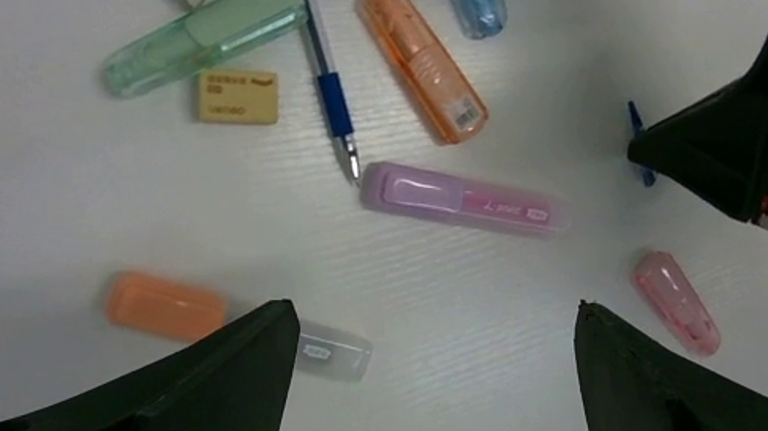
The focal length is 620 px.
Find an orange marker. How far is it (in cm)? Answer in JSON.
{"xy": [411, 48], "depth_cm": 29.5}
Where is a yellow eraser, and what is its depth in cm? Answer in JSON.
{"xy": [242, 97], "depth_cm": 26.6}
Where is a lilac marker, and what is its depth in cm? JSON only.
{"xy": [397, 190], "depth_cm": 29.5}
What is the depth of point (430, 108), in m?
0.304
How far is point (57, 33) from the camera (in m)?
0.244
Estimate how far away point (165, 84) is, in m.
0.261
